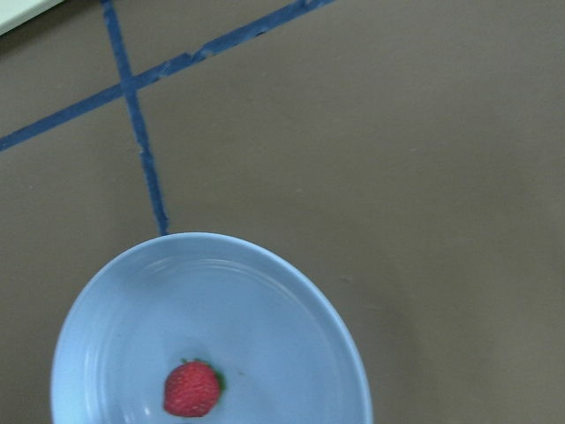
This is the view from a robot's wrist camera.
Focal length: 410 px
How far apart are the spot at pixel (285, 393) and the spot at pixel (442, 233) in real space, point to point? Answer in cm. 13.0 cm
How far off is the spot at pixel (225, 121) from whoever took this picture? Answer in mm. 262 mm
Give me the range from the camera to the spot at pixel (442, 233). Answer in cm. 22.5 cm
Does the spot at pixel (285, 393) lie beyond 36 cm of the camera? no
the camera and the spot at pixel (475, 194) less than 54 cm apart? yes
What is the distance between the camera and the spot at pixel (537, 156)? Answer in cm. 21.5 cm
